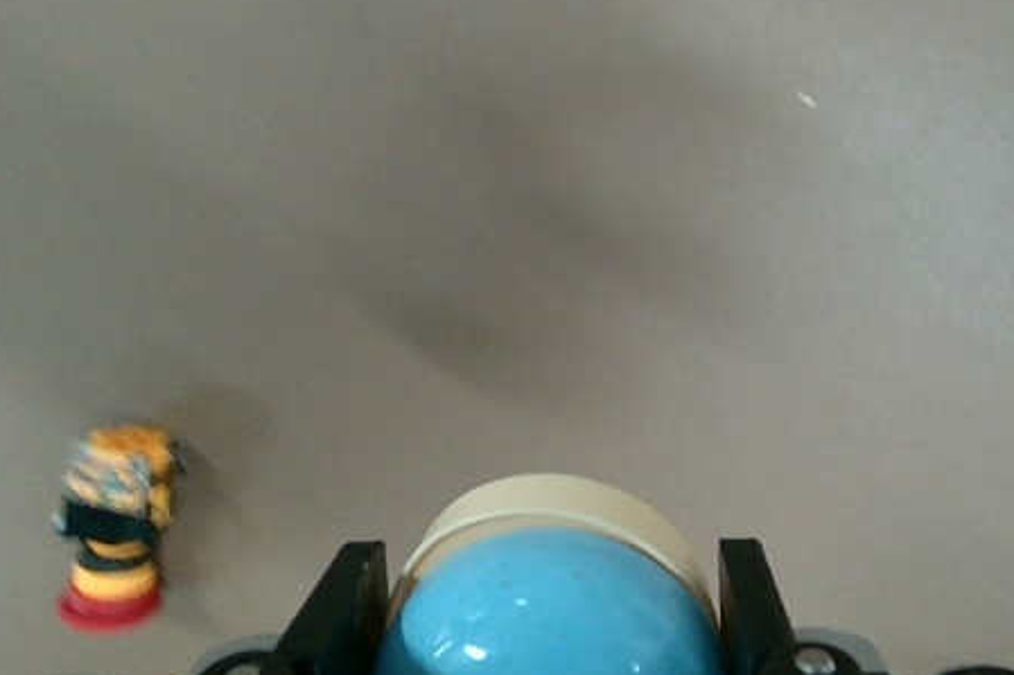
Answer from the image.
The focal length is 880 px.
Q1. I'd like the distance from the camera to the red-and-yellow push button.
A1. Around 34.4 cm.

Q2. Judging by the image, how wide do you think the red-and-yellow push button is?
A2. Around 4.3 cm.

